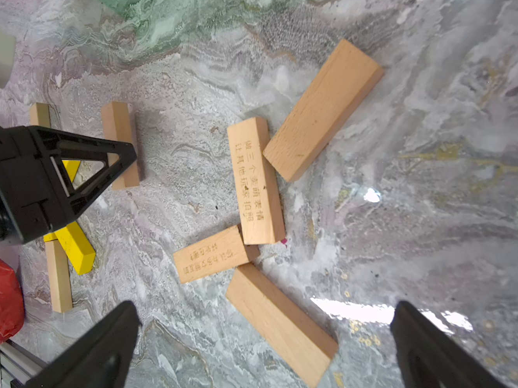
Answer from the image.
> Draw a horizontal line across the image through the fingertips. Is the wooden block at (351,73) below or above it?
above
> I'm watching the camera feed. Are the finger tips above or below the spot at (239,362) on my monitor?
above
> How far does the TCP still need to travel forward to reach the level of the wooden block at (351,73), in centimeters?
about 7.6 centimeters
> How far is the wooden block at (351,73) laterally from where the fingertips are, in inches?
1.7 inches to the right
